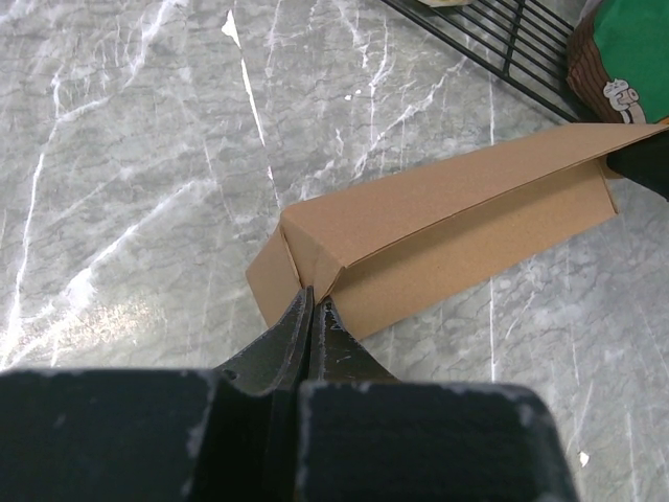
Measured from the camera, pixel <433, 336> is 27 cm away.
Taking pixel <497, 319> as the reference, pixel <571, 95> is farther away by 8 cm.
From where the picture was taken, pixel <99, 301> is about 21 cm away.
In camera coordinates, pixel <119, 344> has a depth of 21 cm.
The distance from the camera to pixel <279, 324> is 11 cm.
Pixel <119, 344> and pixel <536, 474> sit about 22 cm from each other.
